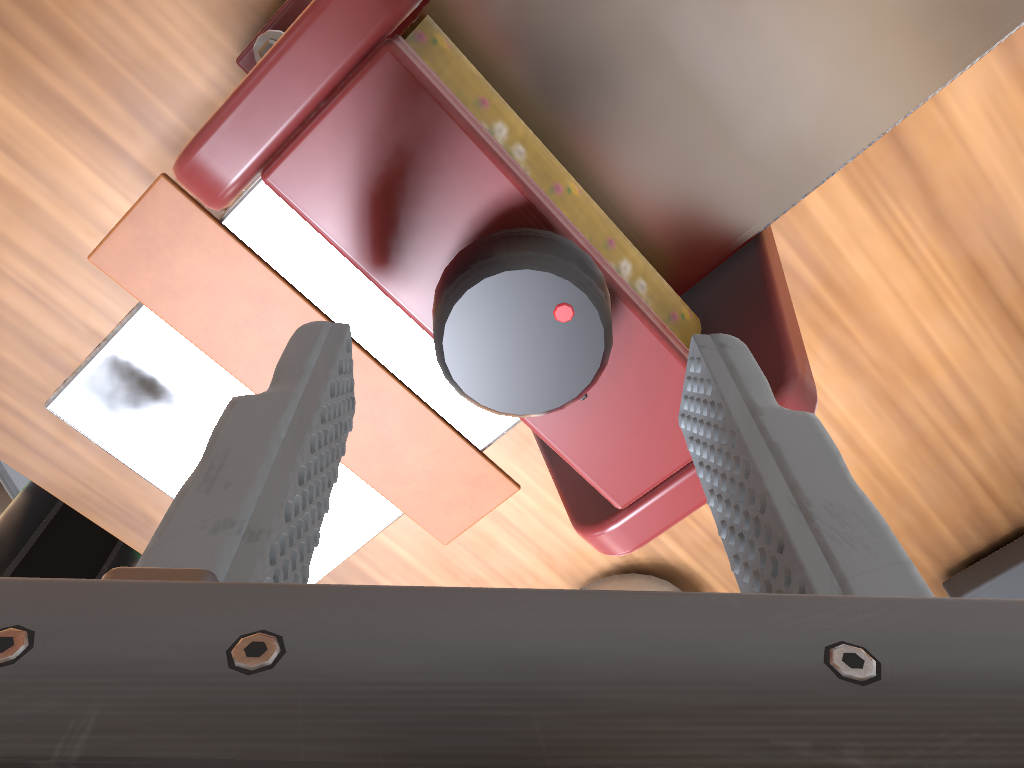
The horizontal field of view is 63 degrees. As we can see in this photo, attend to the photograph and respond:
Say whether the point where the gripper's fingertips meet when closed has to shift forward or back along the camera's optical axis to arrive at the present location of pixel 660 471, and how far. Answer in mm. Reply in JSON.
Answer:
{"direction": "forward", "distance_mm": 45}

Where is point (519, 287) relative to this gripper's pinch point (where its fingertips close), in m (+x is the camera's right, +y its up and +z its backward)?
(0.000, 0.017, -0.002)

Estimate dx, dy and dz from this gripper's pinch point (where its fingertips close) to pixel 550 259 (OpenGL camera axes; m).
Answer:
(0.006, 0.023, -0.001)

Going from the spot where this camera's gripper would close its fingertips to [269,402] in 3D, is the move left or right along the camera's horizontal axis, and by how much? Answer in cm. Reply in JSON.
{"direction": "left", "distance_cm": 3.9}

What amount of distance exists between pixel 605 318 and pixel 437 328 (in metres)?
0.035

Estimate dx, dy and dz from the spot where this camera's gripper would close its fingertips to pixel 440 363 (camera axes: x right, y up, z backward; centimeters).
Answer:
(-1.7, 0.2, -1.2)

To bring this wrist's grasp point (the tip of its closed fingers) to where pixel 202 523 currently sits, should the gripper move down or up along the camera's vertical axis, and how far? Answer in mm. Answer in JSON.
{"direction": "down", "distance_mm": 19}

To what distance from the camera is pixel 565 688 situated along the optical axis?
67 millimetres

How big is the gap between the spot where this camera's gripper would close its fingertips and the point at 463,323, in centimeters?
1.6

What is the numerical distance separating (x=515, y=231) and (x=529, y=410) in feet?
0.126

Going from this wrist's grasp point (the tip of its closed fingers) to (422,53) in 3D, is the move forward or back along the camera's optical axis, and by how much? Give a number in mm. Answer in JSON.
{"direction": "forward", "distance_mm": 34}

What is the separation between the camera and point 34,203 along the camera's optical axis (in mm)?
355

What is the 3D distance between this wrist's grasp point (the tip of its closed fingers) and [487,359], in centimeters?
1.2

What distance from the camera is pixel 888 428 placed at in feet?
1.370

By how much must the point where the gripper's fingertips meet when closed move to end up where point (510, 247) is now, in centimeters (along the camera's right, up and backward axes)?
(-0.2, 2.6, -0.5)

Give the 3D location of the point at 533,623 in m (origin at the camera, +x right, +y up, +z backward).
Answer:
(0.002, -0.021, -0.073)

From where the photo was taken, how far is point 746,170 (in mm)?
253

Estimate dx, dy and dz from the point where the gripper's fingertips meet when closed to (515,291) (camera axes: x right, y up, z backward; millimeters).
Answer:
(-1, 16, -2)

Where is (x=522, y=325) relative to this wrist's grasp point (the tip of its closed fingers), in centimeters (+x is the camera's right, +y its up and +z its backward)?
(0.1, 1.0, -0.6)

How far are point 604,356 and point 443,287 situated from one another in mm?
37
